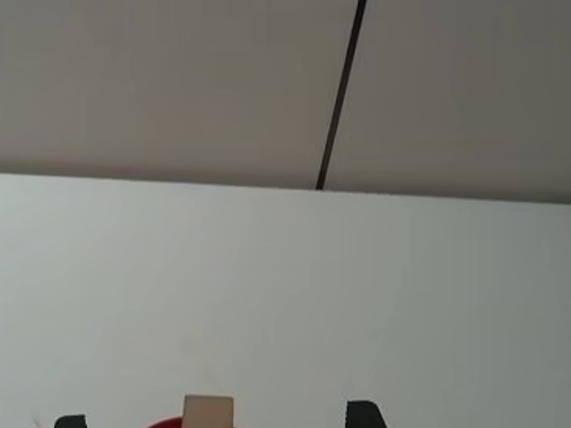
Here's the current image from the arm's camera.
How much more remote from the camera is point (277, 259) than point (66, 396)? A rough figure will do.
0.08 m
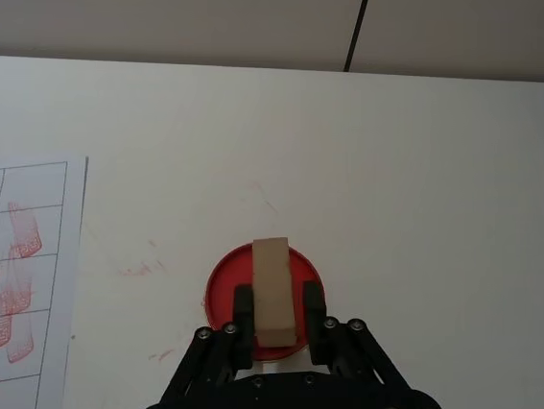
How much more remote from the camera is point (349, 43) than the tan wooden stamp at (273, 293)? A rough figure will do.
0.15 m
